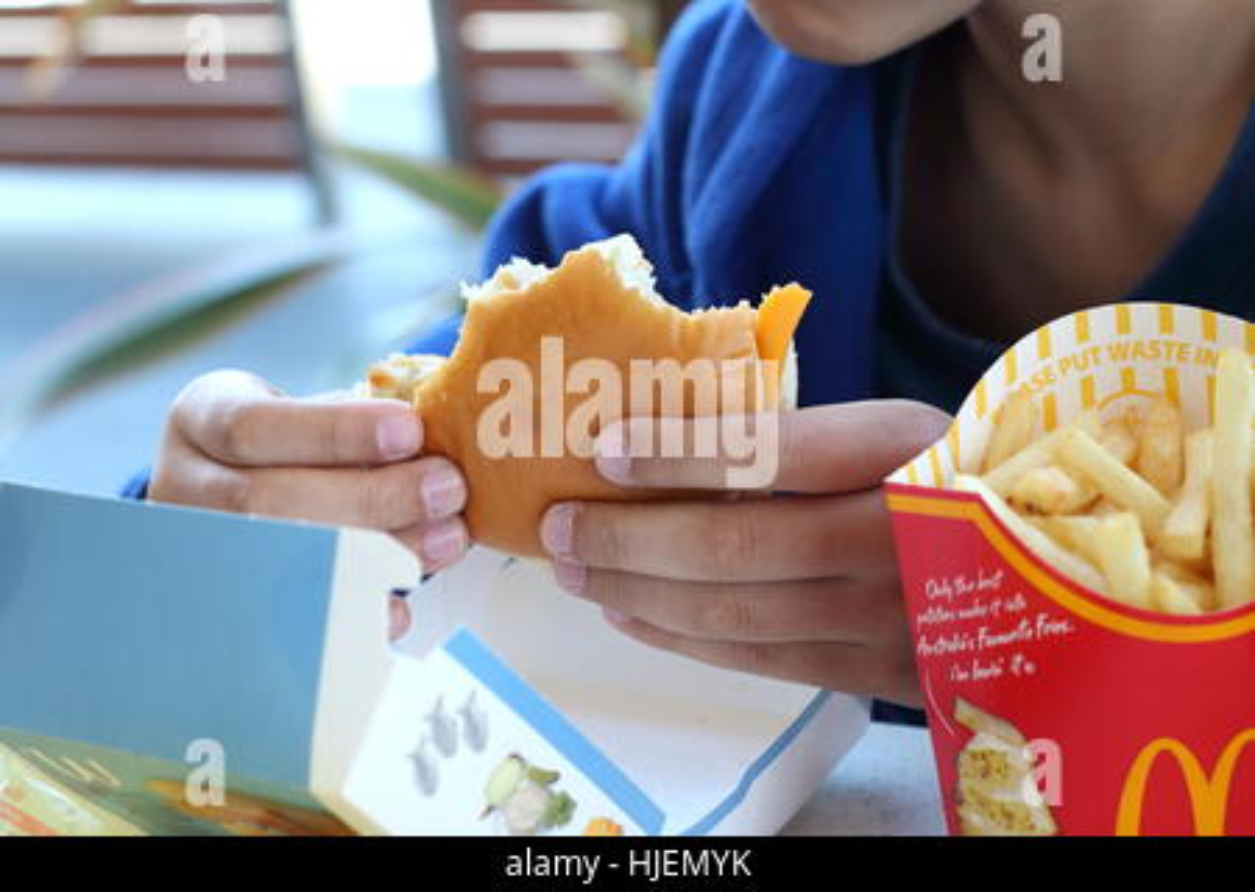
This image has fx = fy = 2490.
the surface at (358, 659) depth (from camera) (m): 0.498
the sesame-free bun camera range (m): 0.584
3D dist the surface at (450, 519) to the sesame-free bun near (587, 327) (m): 0.063
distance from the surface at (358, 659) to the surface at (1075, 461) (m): 0.156
